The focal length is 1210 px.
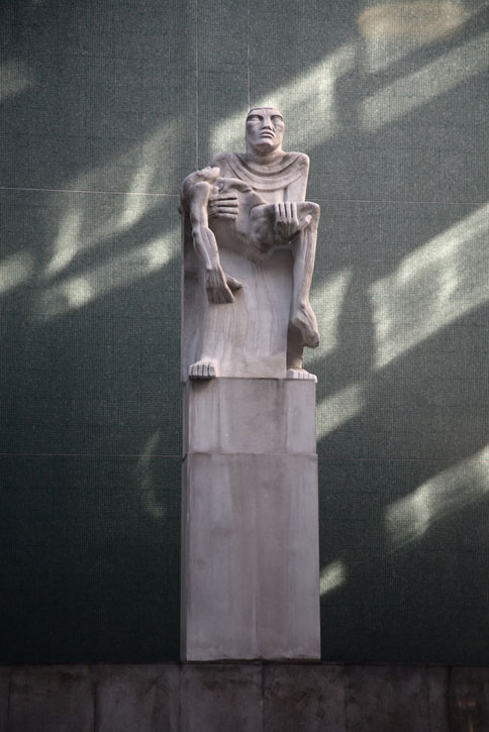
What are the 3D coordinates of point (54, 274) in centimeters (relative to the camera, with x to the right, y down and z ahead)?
(-280, -135, 1788)

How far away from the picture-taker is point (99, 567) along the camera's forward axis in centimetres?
1697

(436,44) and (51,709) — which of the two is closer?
(51,709)

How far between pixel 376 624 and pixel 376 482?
204cm

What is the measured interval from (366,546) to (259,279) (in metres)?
5.95

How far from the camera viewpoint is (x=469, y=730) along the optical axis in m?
11.4

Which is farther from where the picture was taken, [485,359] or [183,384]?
[485,359]

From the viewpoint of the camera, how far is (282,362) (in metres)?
12.7

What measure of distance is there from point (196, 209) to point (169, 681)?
480 cm

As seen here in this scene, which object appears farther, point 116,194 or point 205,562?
point 116,194

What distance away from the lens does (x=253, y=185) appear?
1300 cm

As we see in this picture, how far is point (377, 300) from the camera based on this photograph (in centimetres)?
1839

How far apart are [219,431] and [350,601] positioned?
595cm

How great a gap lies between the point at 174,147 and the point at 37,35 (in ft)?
8.82

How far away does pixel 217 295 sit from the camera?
1270cm

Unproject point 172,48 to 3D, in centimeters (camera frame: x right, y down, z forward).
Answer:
(-111, -487, 1866)

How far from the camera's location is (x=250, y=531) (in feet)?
39.5

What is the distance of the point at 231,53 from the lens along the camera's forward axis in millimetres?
18766

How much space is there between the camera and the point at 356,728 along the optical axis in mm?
11094

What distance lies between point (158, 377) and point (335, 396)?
2647mm

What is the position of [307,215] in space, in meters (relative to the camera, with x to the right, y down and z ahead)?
(0.66, -1.58, 12.77)
